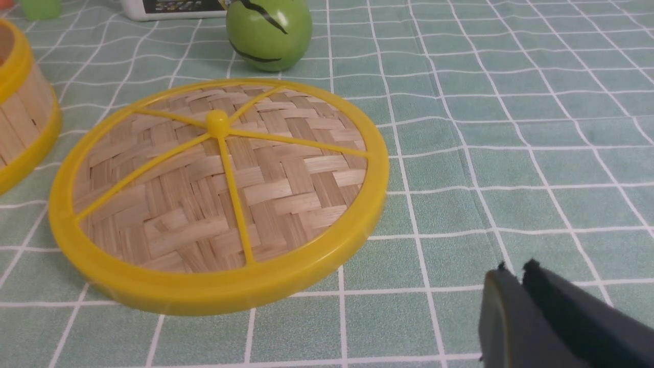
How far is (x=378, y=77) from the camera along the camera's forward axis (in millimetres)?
401

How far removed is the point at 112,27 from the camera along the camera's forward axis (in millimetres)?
493

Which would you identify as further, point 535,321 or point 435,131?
point 435,131

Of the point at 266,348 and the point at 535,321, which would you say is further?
the point at 266,348

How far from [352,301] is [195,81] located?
25.8 cm

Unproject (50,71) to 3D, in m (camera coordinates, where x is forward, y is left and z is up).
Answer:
(0.427, 0.255, 0.107)

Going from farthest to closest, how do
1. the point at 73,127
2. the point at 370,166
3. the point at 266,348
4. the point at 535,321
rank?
the point at 73,127 → the point at 370,166 → the point at 266,348 → the point at 535,321

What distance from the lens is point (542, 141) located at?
1.092 feet

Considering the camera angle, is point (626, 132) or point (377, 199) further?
point (626, 132)

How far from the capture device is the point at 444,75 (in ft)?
1.319

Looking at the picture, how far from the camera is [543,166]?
0.313 metres

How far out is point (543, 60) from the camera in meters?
0.419

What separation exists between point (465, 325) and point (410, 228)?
0.216 feet

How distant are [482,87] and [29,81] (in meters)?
0.340

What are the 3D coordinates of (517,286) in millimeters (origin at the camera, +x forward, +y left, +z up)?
(104, -43, -22)

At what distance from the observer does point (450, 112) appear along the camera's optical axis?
1.188 ft

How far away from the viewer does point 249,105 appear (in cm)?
32.3

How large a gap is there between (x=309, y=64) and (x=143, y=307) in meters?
0.267

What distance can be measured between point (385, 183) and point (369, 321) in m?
0.083

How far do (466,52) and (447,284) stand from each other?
0.263m

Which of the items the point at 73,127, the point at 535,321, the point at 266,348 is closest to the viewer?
the point at 535,321

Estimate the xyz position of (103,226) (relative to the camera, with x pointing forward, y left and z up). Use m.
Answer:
(0.251, 0.121, -0.021)

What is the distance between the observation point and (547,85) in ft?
1.271
